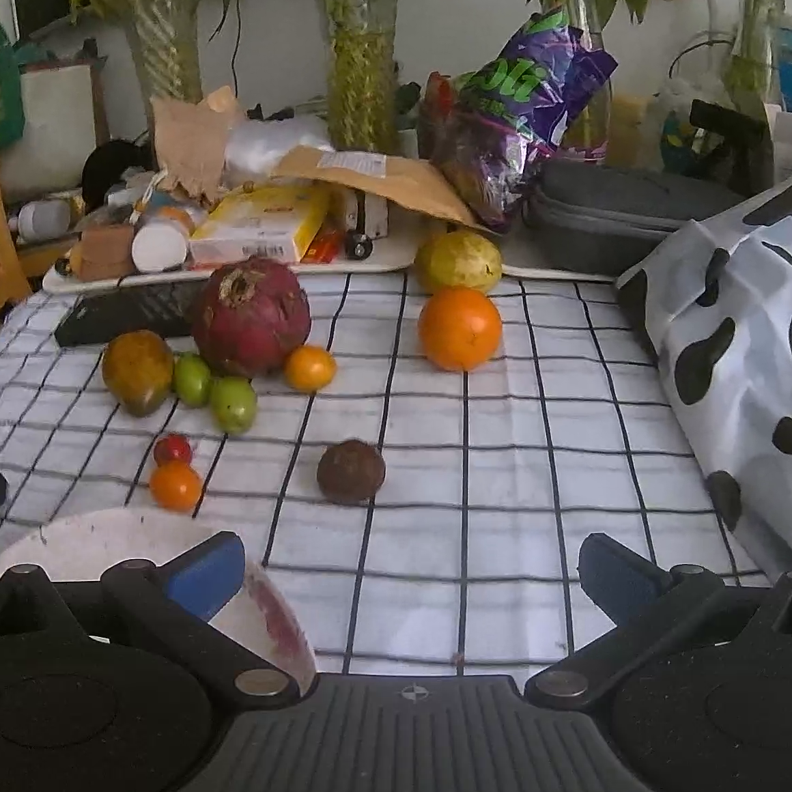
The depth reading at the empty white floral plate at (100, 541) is 0.209 m.
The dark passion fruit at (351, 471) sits 0.246 m from the camera.
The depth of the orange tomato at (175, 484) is 0.243 m.
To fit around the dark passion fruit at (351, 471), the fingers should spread 0.035 m.
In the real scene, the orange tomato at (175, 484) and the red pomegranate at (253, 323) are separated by 0.102 m, point to point.
